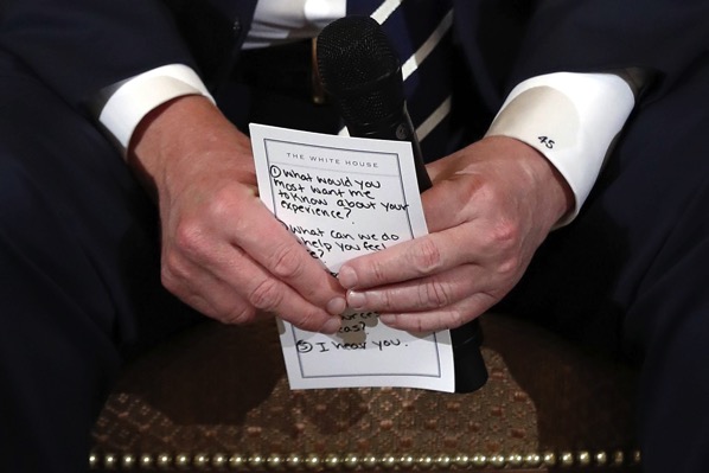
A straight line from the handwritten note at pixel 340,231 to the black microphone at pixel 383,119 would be 8.7 centimeters long.
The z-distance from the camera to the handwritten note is 116.5 centimeters.
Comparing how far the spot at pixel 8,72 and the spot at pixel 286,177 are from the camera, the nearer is the spot at pixel 286,177.
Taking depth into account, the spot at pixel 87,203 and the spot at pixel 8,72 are 13.8 centimeters apart.
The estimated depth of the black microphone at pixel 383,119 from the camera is 112.3 centimeters.
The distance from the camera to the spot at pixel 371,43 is 110.6 centimeters.
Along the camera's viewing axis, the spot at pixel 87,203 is 128.8 centimeters out.
